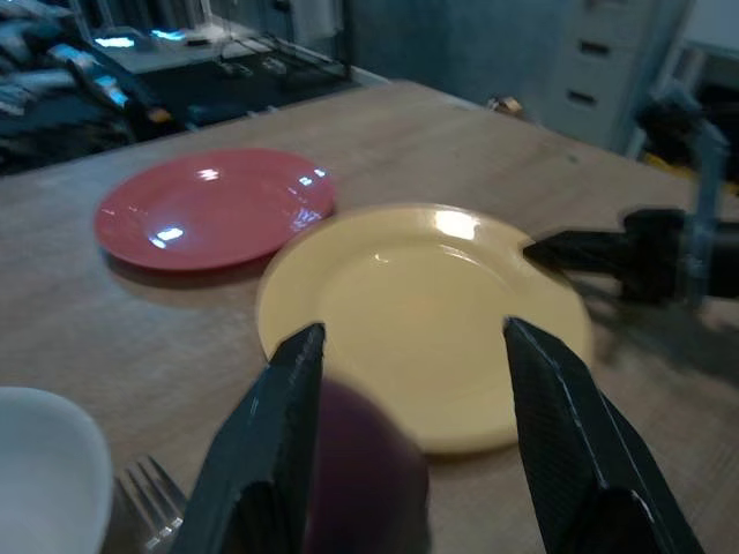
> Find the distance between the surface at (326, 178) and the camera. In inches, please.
Estimated at 18.6 in.
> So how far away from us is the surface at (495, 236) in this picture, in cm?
Somewhere near 39.6 cm.
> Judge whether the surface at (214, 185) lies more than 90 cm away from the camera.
Nope.
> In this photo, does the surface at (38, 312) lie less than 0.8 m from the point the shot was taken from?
Yep.
